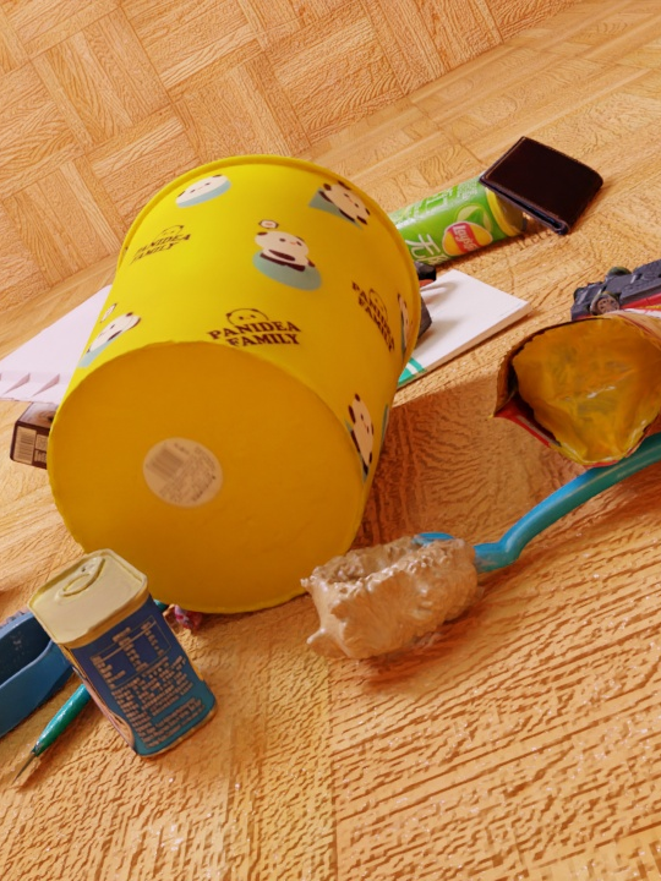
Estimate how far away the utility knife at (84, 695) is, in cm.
67.7
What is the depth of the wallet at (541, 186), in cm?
107.1
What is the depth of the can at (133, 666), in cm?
61.1
